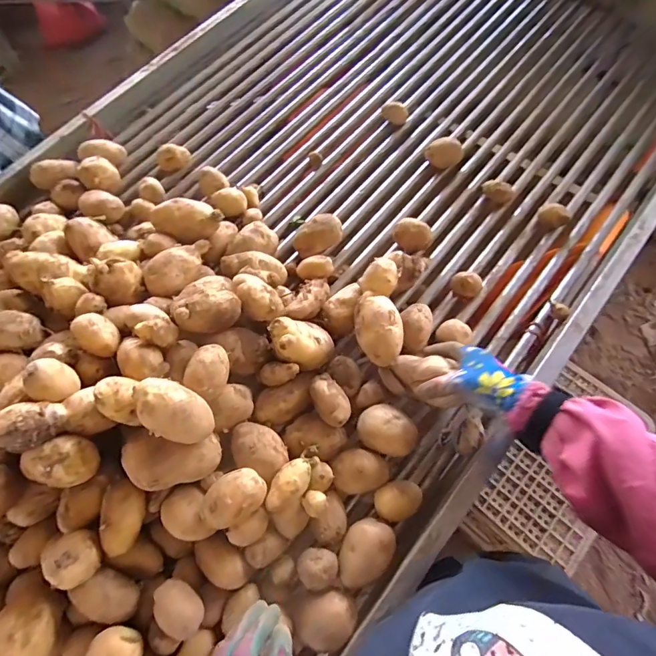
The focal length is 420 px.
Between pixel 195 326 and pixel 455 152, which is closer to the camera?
pixel 195 326

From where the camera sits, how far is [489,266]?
0.731 meters

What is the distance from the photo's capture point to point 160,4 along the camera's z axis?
7.109 feet

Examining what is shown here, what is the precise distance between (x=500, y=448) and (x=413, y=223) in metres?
0.386

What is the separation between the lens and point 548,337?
672 millimetres

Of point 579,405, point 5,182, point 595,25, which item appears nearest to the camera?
point 579,405

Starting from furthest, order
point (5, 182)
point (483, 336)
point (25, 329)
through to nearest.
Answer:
point (5, 182)
point (483, 336)
point (25, 329)

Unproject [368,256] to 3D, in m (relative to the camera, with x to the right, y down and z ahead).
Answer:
(0.074, -0.131, 0.766)

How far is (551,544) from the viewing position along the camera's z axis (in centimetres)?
102.6

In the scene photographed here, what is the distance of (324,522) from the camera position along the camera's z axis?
53.1 centimetres

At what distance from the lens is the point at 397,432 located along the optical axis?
550 mm

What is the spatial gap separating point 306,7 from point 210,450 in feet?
3.953

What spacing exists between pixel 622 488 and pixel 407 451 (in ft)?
0.777

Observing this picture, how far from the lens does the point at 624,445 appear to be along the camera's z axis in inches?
14.98

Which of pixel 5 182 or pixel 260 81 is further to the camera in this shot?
pixel 260 81

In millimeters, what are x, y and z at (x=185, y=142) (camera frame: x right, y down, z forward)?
(-310, -403, 910)

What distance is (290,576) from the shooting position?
518 millimetres

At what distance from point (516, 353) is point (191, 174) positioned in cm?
70.1

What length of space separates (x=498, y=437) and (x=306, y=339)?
0.952 feet

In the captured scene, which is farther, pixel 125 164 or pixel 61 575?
pixel 125 164

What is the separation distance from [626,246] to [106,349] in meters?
0.800

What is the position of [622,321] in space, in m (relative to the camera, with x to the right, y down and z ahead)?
(1.223, -0.026, 1.737)

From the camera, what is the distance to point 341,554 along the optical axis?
0.520 metres
